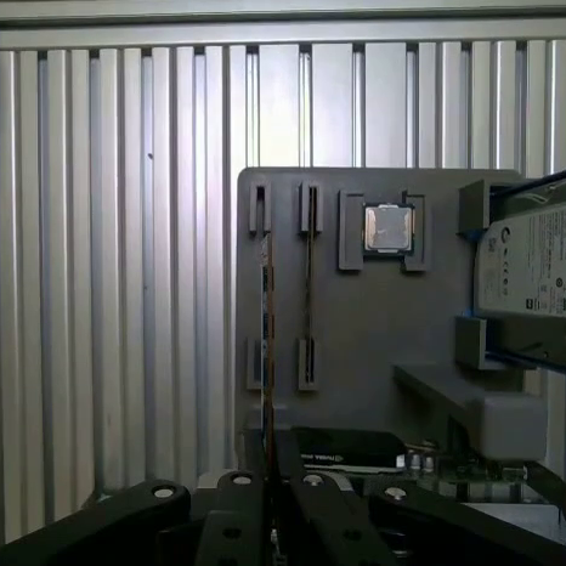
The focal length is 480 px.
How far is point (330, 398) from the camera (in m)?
0.35
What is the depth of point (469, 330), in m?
0.33
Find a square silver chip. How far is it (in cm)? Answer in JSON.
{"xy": [386, 221], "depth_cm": 33.5}
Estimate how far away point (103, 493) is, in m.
0.37
